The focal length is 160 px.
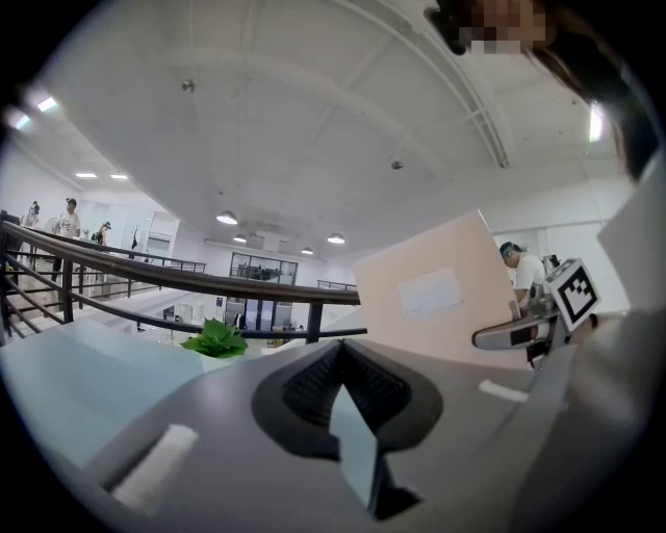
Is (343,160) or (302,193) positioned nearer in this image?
(343,160)

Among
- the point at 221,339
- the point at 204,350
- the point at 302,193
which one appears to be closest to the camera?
the point at 204,350

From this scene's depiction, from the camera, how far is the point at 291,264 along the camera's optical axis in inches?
245.57

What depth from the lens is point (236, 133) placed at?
1.925 m

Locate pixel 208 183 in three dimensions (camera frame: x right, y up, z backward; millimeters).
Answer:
(-2882, 1831, -2848)

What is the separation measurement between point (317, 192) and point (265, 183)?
122.7 cm

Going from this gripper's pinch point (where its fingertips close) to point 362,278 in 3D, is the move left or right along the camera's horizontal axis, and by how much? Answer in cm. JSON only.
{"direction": "right", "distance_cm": 5.0}

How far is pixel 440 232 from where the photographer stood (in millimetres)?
220

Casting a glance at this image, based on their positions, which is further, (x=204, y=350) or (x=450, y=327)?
(x=204, y=350)

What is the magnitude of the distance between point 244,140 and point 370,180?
2548 mm

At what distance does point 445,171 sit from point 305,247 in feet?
16.280

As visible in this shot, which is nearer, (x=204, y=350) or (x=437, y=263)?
(x=437, y=263)

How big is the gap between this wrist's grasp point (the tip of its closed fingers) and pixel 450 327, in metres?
0.190

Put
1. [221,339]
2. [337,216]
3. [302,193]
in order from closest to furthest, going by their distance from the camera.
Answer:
[221,339]
[302,193]
[337,216]

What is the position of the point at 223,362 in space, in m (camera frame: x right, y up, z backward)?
(-0.246, -0.227, -0.274)

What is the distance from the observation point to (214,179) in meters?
2.790

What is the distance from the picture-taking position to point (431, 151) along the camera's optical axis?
2.079m

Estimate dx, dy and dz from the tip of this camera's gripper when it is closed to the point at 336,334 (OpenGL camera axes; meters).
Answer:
(0.013, -0.325, -0.663)

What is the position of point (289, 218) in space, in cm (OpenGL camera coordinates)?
(-130.0, 134.8, -457.4)

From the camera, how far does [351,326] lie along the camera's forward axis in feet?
7.205

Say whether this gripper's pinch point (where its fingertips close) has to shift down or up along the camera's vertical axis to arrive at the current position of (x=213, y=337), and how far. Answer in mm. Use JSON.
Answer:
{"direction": "down", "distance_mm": 126}

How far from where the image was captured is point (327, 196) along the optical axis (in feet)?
11.795

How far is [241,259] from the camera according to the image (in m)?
5.429

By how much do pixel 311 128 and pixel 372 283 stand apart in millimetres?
2840

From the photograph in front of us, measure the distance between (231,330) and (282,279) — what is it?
19.376 feet

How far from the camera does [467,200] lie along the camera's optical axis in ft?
7.752

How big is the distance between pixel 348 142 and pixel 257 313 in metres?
6.413
